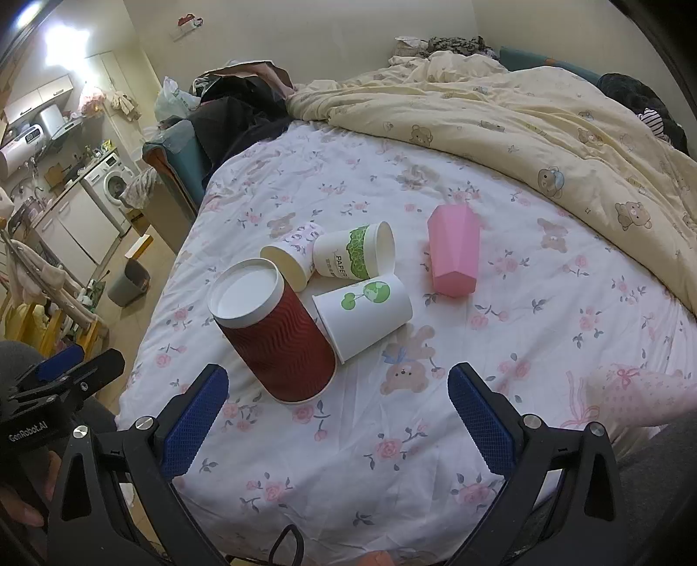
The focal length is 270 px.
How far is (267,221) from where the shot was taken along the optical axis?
0.45 meters

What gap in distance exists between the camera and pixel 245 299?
17.4 cm

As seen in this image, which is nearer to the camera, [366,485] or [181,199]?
[366,485]

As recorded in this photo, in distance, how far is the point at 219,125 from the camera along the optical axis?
2.263 feet

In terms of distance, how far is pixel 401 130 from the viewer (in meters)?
0.49

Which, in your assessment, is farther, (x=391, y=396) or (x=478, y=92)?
(x=478, y=92)

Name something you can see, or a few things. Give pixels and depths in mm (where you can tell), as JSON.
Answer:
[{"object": "pink faceted cup", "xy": [453, 250], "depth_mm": 256}, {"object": "cream bear-print quilt", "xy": [523, 112], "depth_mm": 424}, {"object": "red ribbed cup", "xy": [274, 330], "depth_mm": 178}, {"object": "green band", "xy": [354, 257]}]

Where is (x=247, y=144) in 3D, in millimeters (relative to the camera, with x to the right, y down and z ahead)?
(-299, -483, 764)

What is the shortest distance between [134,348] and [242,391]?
119.7 centimetres

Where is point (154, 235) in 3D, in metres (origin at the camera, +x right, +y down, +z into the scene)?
(-1.437, -0.425, 1.721)

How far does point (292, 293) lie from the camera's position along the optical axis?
0.628ft

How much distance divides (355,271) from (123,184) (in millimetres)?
3004

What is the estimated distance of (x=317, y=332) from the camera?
223 mm

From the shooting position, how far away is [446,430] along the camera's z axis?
0.18m

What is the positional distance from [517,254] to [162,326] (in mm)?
486

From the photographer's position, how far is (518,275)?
0.26m

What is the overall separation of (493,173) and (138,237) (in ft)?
8.22

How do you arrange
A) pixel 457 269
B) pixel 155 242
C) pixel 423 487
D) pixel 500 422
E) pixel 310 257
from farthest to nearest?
1. pixel 155 242
2. pixel 310 257
3. pixel 457 269
4. pixel 423 487
5. pixel 500 422
